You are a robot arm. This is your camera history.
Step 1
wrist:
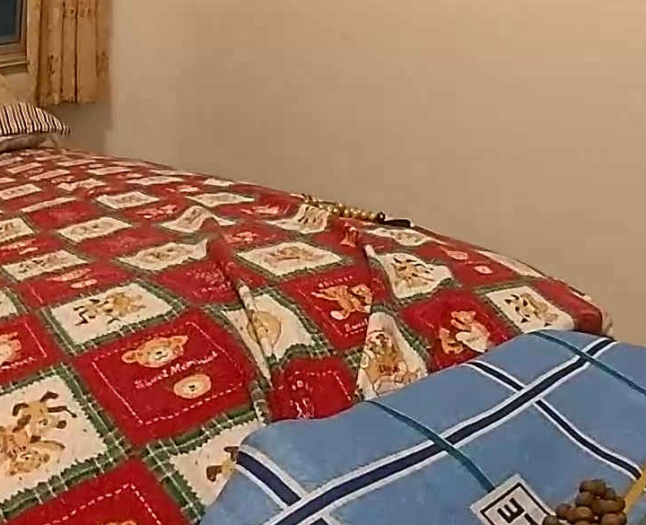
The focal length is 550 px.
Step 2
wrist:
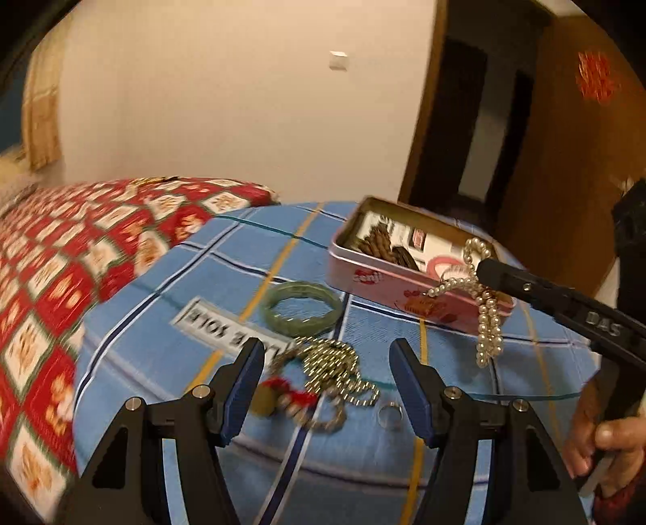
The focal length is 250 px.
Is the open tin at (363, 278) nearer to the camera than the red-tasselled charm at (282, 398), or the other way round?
Closer: the red-tasselled charm
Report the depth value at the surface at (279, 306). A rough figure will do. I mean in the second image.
I'd estimate 21cm.
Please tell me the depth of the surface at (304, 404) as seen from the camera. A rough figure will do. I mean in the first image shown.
Somewhere near 28cm.
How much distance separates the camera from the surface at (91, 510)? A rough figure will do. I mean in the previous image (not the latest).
I'd say 20cm.
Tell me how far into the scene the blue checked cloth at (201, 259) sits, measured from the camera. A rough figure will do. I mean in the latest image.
I'd estimate 23cm.
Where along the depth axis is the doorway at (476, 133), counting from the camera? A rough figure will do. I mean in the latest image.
208cm from the camera.
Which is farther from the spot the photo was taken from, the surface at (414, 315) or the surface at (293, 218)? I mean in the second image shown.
The surface at (293, 218) is further.
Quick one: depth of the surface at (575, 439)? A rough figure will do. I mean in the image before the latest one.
Depth: 25cm.
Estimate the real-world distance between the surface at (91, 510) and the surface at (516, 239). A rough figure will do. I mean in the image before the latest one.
~139cm
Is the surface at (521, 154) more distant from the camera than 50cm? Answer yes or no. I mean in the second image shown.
Yes
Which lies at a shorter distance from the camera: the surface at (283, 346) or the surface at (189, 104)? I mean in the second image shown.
I'd say the surface at (283, 346).
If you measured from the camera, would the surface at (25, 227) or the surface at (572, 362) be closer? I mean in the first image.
The surface at (572, 362) is nearer the lens.
